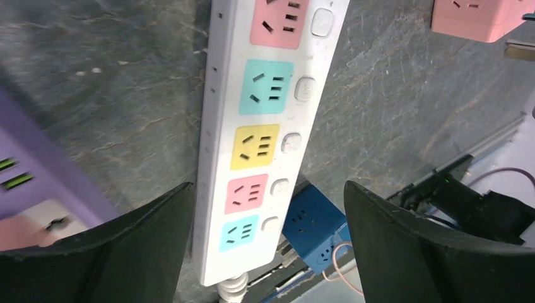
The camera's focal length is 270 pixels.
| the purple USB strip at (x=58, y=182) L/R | left |
